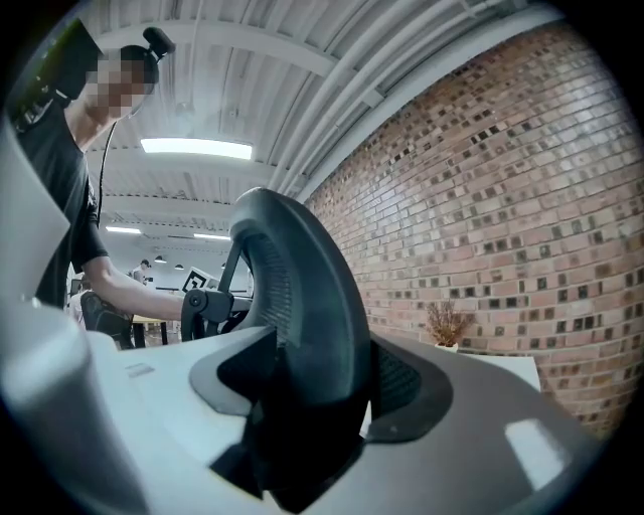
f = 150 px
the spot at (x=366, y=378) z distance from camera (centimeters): 6
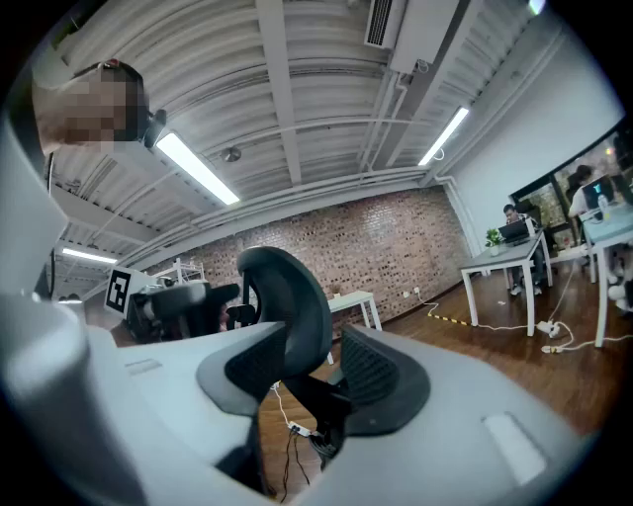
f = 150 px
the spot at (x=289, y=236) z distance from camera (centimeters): 323
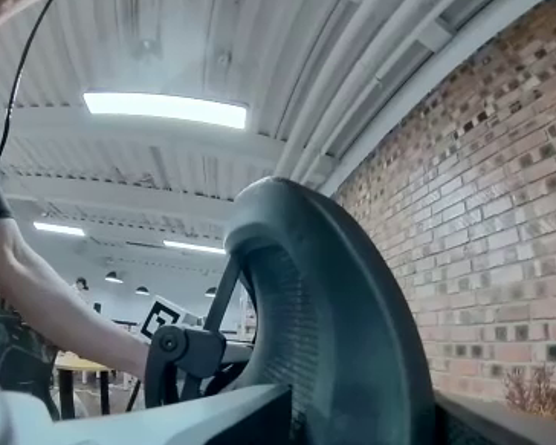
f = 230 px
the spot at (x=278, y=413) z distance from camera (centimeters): 8
